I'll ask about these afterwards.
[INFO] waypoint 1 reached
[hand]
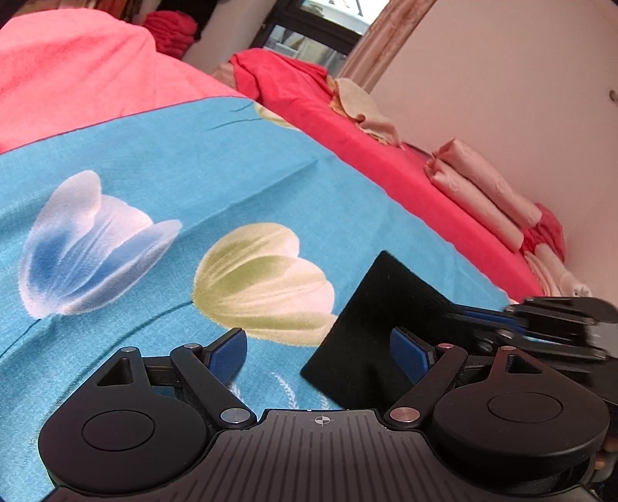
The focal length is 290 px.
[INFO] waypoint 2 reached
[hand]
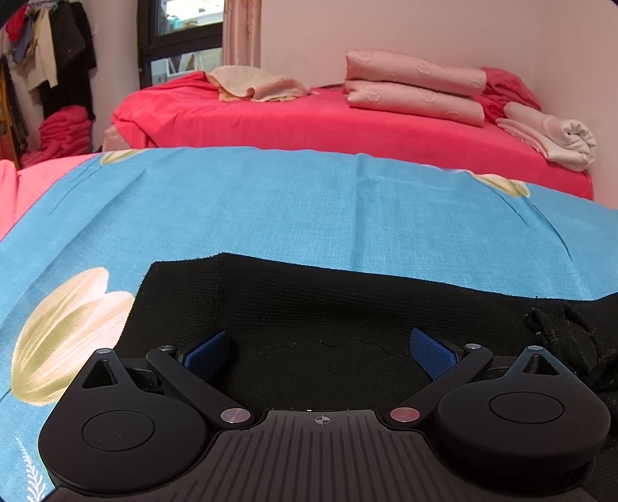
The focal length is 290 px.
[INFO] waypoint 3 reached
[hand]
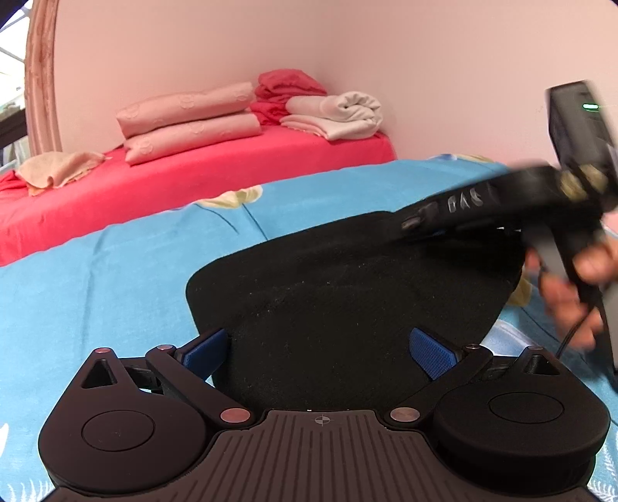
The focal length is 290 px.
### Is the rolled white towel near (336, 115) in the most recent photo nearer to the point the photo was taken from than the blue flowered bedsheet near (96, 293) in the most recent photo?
nope

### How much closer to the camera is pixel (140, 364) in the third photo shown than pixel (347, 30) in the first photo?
125.5 centimetres

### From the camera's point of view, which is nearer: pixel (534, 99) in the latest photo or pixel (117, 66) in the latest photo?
pixel (534, 99) in the latest photo

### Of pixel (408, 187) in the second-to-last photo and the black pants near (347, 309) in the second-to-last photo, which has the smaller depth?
the black pants near (347, 309) in the second-to-last photo

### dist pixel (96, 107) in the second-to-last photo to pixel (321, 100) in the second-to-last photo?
163.7 centimetres

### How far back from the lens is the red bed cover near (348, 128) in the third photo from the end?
89.9 centimetres

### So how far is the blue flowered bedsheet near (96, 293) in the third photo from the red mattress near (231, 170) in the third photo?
64.3 centimetres

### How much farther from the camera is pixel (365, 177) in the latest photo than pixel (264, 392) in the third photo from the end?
32.1 centimetres

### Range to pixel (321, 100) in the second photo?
89.2 centimetres

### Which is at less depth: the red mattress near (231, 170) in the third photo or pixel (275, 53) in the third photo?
the red mattress near (231, 170) in the third photo

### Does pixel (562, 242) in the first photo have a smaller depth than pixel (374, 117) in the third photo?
nope

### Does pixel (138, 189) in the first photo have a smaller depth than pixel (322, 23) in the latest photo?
yep

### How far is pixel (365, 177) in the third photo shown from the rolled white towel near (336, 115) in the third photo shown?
57.3 centimetres

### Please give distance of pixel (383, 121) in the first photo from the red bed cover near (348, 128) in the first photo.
25.2 centimetres

